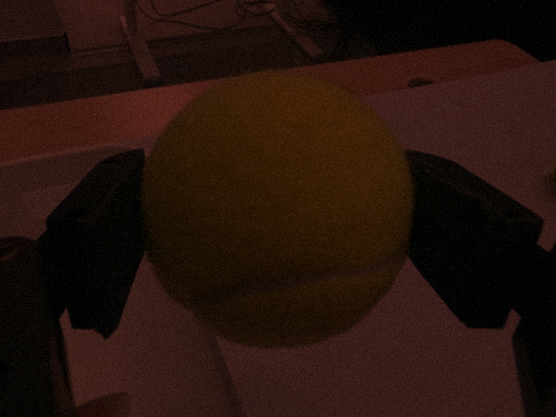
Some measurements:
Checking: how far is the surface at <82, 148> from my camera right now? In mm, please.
192 millimeters
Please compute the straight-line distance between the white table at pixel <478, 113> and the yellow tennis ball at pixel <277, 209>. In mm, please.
466 millimeters
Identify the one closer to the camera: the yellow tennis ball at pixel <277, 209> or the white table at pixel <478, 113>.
The yellow tennis ball
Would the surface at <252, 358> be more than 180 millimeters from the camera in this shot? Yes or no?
Yes
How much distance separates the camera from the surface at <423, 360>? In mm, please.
253 millimeters
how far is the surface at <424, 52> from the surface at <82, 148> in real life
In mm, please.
552 millimeters
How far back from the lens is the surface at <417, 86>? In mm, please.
522 millimeters
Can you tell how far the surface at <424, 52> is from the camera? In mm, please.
589 millimeters
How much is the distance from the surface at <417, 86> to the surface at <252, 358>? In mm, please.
437 millimeters
